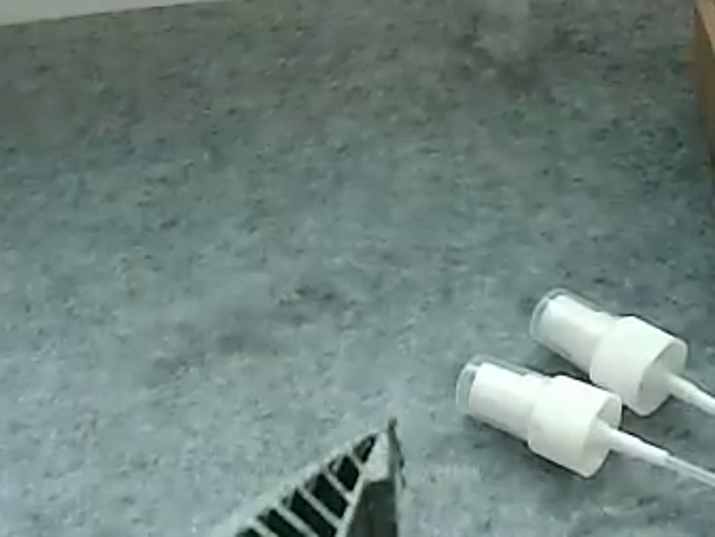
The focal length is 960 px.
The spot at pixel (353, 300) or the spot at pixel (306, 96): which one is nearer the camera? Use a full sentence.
Of the spot at pixel (353, 300) and the spot at pixel (306, 96), the camera is closer to the spot at pixel (353, 300).
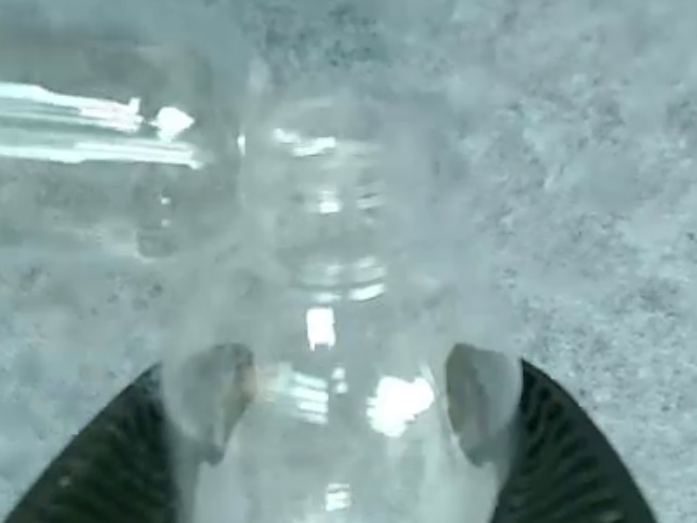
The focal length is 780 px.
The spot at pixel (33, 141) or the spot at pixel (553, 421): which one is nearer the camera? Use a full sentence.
Of the spot at pixel (33, 141) and the spot at pixel (553, 421), the camera is closer to the spot at pixel (553, 421).
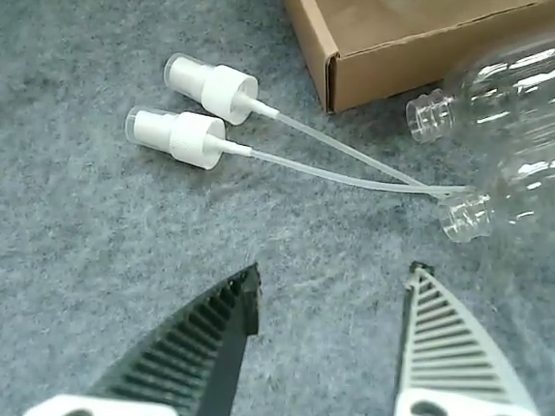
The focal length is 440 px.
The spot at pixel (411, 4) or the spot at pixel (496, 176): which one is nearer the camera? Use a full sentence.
Of the spot at pixel (411, 4) and the spot at pixel (496, 176), the camera is closer to the spot at pixel (496, 176).
